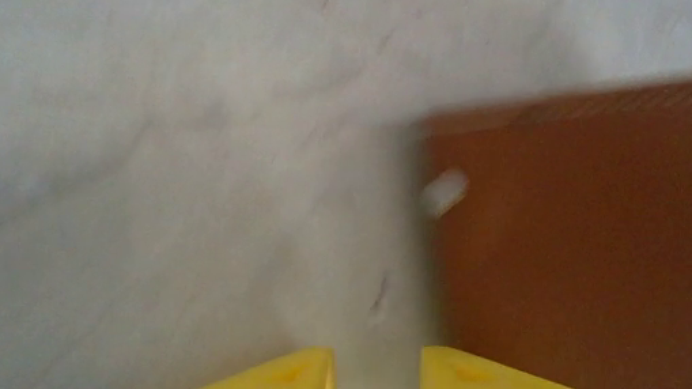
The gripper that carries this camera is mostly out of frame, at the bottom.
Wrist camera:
what correction lines the end effector up with the brown leather? horizontal and vertical
Use a full sentence. The lateral and vertical move bringing the gripper in line with the brown leather is 4.1 centimetres to the right and 2.3 centimetres up.
how far ahead of the gripper tips is the brown leather along its axis
Use a full sentence. The axial distance from the jaws to the brown leather is 0.6 centimetres.
